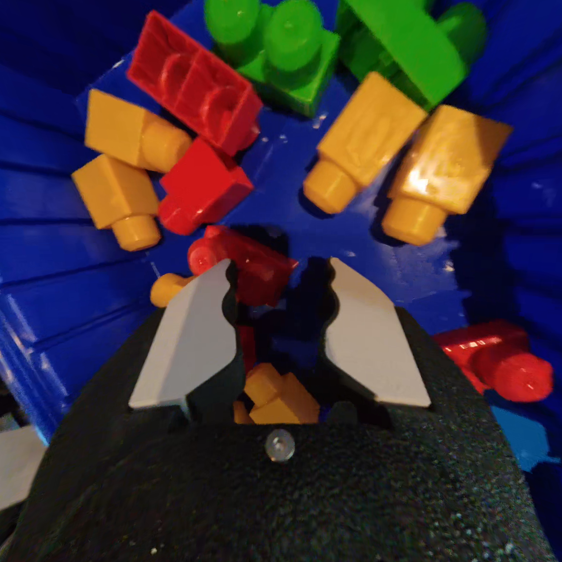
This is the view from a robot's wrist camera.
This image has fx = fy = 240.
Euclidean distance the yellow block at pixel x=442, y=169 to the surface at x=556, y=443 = 16.1 centimeters.
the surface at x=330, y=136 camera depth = 11.7 centimeters.
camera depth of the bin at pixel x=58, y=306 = 13.5 centimeters.
